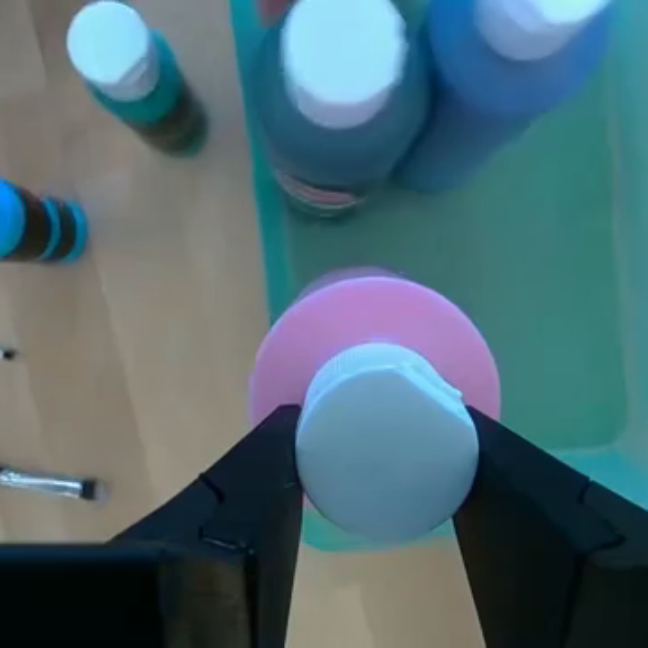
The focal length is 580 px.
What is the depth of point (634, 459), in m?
0.294
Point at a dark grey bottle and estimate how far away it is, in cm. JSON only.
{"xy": [339, 99], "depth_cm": 13.1}
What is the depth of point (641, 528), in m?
0.062
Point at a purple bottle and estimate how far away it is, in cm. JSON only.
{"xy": [515, 47], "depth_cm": 14.5}
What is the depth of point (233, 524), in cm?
6.3
